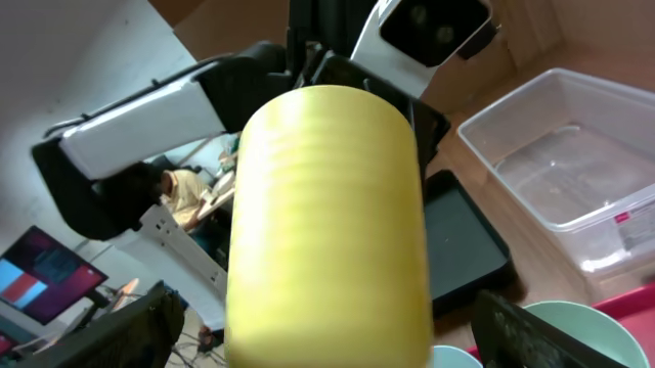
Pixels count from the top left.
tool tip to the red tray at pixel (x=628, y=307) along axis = 0.173m
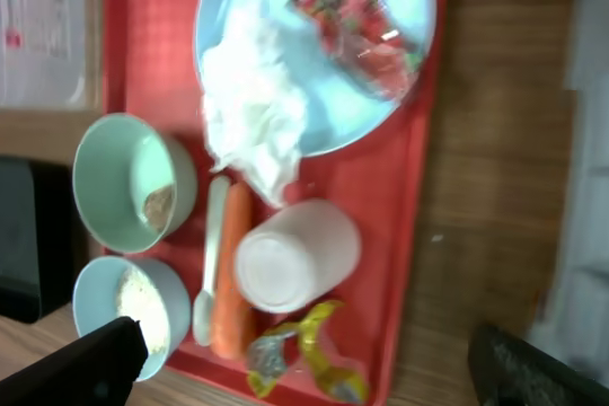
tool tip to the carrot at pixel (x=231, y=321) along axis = 0.164m
